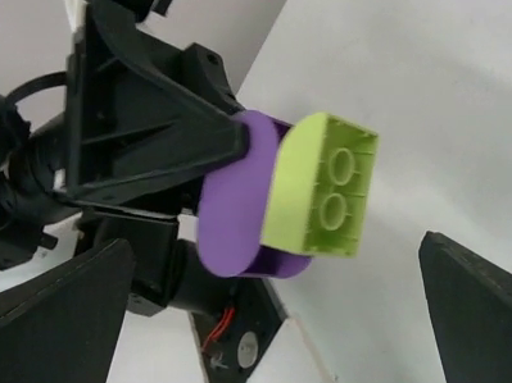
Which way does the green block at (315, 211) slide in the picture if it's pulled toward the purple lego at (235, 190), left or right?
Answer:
left
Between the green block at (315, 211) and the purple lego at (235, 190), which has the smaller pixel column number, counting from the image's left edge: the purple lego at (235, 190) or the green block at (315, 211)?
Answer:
the purple lego
